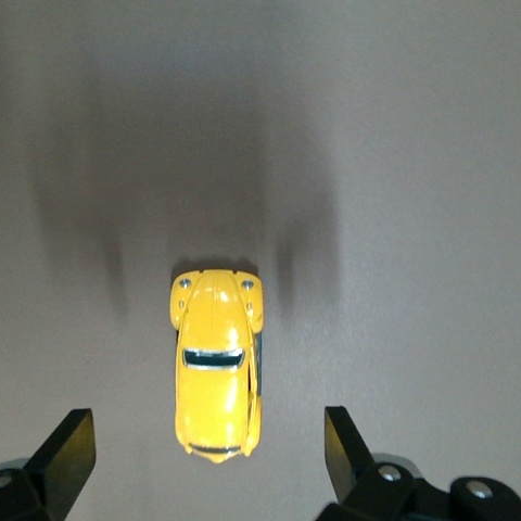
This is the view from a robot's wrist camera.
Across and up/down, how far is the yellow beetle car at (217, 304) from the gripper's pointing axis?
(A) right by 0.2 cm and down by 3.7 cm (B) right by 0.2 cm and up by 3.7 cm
B
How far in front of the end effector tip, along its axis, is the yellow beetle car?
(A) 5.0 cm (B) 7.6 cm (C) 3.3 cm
C
